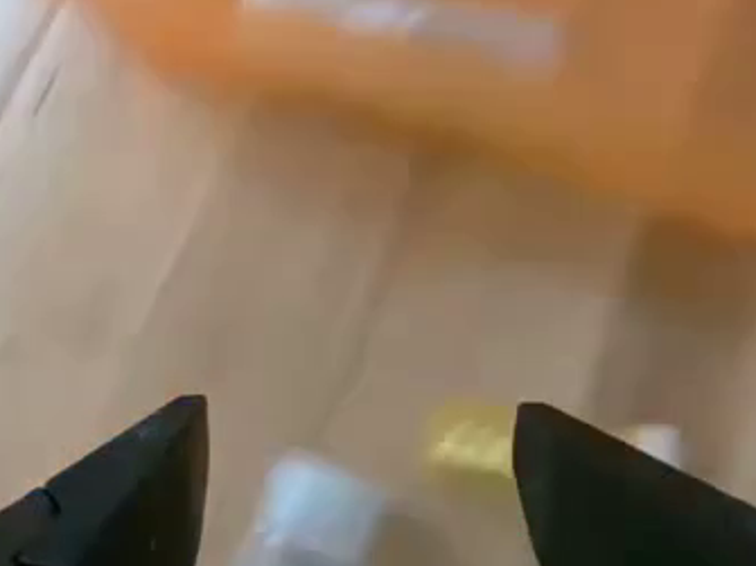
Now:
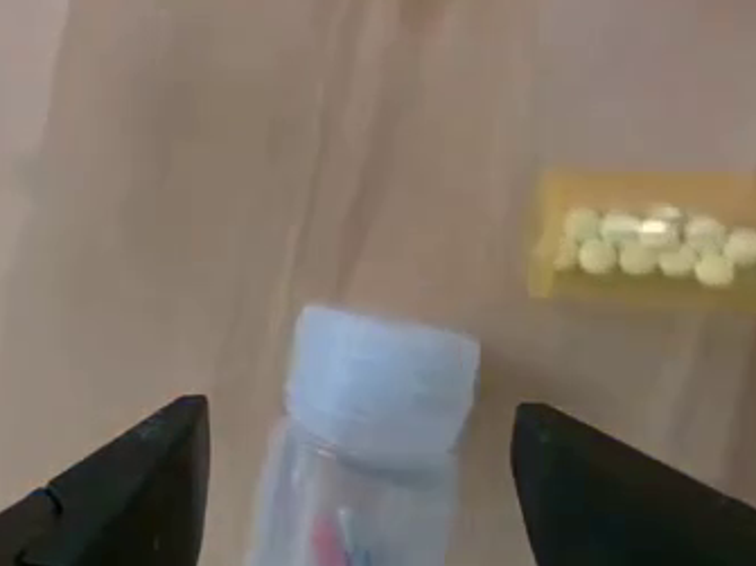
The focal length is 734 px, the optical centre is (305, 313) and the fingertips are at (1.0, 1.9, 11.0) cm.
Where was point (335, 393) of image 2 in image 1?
[288, 508]
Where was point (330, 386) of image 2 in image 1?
[286, 503]
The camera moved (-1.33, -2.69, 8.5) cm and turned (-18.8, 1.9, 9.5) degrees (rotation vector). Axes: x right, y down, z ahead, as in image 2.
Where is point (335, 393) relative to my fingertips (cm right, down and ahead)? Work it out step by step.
Match in image 1: (288, 508)
Lens distortion: small
With the camera's turn undone = (288, 508) rotated by (18.8, -1.9, -9.5) degrees = (276, 266)
Shift in y = 266 - 393 = -127 px
Pixels from centre = 266 - 313 = -47 px
Depth = (focal length * move down - pixels from centre * move ahead) / shift = (734 * (-2.69) - (-47) * 8.5) / (-127) = (-1974.46 - (-399.5)) / (-127) = -1574.96 / (-127) = 12.4 cm
Right of the camera = (x - centre x) * depth / focal length = (335 - 305) * 12.4 / 734 = 0.5 cm
Down from the camera = (y - centre y) * depth / focal length = (393 - 313) * 12.4 / 734 = 1.4 cm
From the fingertips = (right, down, depth) - fingertips = (0.5, 1.4, 12.4) - (1.0, 1.9, 11.0) = (-0.5, -0.5, 1.4) cm
Between the fingers? no
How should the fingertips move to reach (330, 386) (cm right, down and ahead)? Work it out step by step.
Match in image 1: (286, 503)
Lens distortion: small
With the camera's turn undone = (286, 503) rotated by (18.8, -1.9, -9.5) degrees = (273, 262)
Shift in y = 262 - 386 = -124 px
Pixels from centre = 262 - 313 = -51 px
Depth = (focal length * move down - pixels from centre * move ahead) / shift = (734 * (-2.69) - (-51) * 8.5) / (-124) = (-1974.46 - (-433.5)) / (-124) = -1540.96 / (-124) = 12.4 cm
Right of the camera = (x - centre x) * depth / focal length = (330 - 305) * 12.4 / 734 = 0.4 cm
Down from the camera = (y - centre y) * depth / focal length = (386 - 313) * 12.4 / 734 = 1.2 cm
From the fingertips = (right, down, depth) - fingertips = (0.4, 1.2, 12.4) - (1.0, 1.9, 11.0) = (-0.6, -0.7, 1.4) cm
Between the fingers? no
